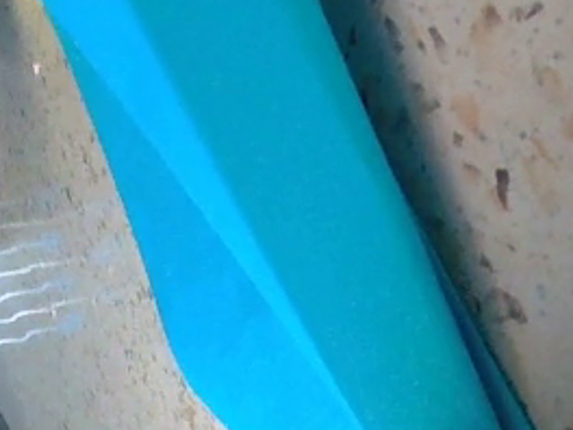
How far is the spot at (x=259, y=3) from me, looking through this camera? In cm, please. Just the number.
8.7
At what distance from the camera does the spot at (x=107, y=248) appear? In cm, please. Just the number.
20.5
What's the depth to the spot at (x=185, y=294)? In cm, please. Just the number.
13.7
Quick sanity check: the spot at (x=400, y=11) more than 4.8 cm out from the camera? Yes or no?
yes
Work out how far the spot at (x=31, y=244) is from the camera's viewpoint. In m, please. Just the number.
0.291
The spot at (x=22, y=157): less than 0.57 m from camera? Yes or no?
yes
